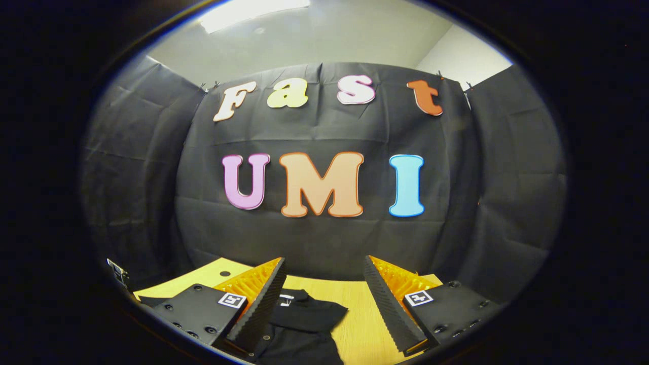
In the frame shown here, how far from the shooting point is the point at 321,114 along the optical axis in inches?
29.36

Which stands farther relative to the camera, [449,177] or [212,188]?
[212,188]

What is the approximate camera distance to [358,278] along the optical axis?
27.40 inches

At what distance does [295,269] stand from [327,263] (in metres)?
0.16

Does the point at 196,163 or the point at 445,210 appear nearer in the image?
the point at 445,210

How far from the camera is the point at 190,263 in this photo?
80.3 centimetres

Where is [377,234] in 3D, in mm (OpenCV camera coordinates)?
(256, 179, 690)

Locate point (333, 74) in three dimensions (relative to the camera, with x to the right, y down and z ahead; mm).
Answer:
(84, -834, 736)

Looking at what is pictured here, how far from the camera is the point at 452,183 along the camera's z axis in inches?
25.50

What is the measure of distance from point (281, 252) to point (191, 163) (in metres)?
0.79

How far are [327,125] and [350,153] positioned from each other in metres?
0.20

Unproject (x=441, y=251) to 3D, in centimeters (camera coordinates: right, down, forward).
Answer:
(63.0, 31.2, 65.3)

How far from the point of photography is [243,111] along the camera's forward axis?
0.75 m

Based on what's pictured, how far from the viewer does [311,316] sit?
0.39 metres

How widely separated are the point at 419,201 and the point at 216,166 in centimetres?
103.2

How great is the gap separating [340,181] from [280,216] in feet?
1.05

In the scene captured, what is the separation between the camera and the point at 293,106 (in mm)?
740

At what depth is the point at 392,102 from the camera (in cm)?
68.9

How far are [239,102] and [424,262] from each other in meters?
1.42

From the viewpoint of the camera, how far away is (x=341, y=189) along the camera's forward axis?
0.71m

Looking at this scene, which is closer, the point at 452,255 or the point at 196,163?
the point at 452,255
